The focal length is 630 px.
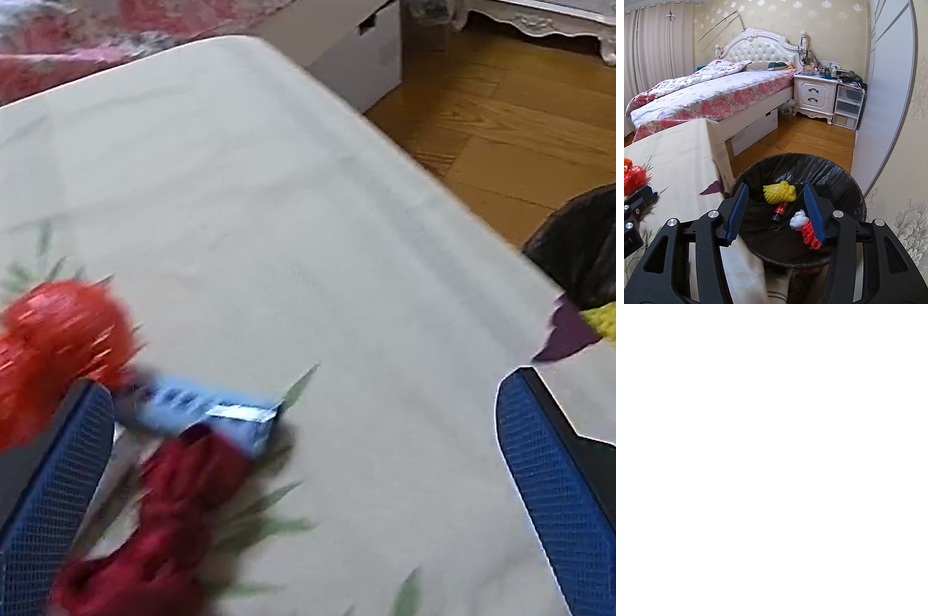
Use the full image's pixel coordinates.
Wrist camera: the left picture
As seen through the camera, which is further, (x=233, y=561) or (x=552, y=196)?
(x=552, y=196)

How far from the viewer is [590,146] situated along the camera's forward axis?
1.331 metres

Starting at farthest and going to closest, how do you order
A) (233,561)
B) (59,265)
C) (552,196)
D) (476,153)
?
1. (476,153)
2. (552,196)
3. (59,265)
4. (233,561)

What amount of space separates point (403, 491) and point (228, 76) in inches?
10.68

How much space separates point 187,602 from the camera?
14.2 cm

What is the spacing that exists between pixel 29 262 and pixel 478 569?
21.5cm

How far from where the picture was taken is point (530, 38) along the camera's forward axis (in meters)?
1.698

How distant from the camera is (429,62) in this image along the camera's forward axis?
1625mm

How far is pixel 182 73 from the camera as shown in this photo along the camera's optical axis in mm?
359

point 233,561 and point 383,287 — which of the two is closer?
point 233,561

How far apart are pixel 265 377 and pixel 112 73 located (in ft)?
0.873

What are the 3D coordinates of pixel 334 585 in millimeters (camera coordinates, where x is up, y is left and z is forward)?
(-76, -7, 157)

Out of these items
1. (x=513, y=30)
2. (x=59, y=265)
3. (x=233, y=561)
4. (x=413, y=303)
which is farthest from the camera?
(x=513, y=30)

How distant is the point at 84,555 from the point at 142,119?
243 mm

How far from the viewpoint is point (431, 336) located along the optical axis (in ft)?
0.692

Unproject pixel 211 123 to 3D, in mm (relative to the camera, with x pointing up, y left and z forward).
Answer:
(97, 51, 316)

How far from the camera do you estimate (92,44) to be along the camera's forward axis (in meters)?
0.661

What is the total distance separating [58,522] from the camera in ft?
0.285

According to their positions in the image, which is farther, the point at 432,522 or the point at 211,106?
the point at 211,106

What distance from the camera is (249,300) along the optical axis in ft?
0.757

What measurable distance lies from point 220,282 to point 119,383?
6.4 centimetres

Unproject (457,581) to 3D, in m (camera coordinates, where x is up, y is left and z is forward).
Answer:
(-0.075, -0.040, 0.155)

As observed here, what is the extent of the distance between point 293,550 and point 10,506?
10.4 centimetres
